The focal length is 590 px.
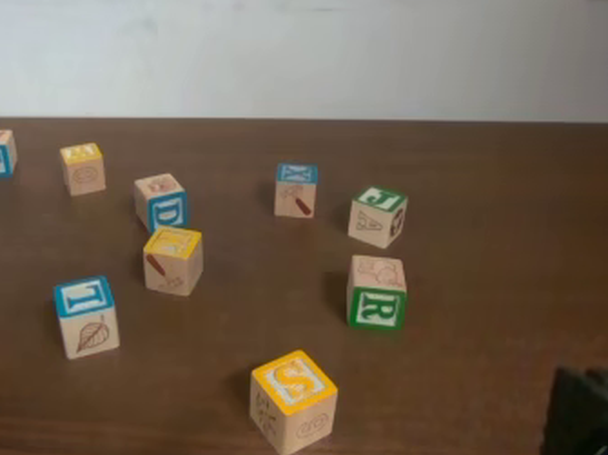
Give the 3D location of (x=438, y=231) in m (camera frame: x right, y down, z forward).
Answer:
(0.097, 0.002, 0.458)

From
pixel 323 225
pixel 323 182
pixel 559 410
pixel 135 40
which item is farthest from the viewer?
pixel 135 40

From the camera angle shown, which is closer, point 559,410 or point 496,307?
point 559,410

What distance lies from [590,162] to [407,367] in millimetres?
341

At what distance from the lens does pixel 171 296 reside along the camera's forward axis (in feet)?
1.207

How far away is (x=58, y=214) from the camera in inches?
17.17

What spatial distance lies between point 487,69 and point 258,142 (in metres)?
0.240

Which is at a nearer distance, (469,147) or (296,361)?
(296,361)

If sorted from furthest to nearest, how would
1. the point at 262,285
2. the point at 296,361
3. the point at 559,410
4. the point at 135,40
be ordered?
the point at 135,40 → the point at 262,285 → the point at 296,361 → the point at 559,410

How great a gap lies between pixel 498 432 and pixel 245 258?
7.22 inches

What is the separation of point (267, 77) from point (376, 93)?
113mm

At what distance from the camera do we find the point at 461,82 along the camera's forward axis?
0.614 m

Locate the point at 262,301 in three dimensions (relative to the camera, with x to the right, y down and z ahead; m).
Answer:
(-0.027, 0.046, 0.371)

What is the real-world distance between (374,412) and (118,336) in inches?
5.76

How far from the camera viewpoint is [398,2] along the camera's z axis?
0.561 m

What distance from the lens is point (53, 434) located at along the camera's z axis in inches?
10.86

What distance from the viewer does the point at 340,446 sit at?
0.952ft

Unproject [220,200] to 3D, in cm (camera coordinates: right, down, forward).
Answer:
(-6.8, -2.2, 47.2)

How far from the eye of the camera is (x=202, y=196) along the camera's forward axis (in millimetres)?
473

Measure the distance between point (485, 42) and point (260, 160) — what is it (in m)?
0.252

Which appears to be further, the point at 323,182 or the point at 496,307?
the point at 323,182

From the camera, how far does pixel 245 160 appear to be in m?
0.532

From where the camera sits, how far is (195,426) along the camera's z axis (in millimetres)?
290
